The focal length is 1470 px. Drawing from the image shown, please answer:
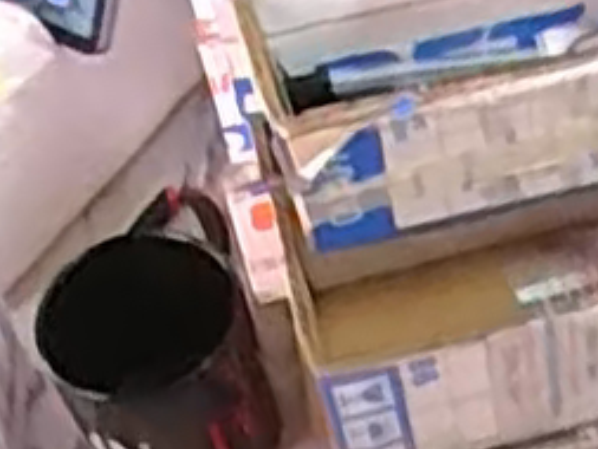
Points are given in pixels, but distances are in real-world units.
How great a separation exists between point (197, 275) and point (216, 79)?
79mm

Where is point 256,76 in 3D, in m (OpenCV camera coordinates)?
(-0.014, -0.052, 0.521)

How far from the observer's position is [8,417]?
645 mm

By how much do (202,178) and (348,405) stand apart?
266mm

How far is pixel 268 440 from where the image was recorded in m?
0.633

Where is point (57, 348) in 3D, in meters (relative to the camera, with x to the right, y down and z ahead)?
(-0.091, 0.048, 0.581)

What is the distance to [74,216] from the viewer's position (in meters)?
0.744

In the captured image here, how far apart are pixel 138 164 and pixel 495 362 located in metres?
0.322

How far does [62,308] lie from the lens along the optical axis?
587mm

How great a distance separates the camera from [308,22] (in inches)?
19.82

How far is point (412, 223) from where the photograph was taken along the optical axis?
498mm

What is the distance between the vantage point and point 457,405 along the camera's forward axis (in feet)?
1.678

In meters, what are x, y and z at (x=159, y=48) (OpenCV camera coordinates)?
(-0.069, -0.089, 0.761)

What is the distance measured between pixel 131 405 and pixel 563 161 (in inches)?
7.87

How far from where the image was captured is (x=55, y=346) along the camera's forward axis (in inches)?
22.89

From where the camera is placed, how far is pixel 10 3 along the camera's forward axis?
2.265 ft
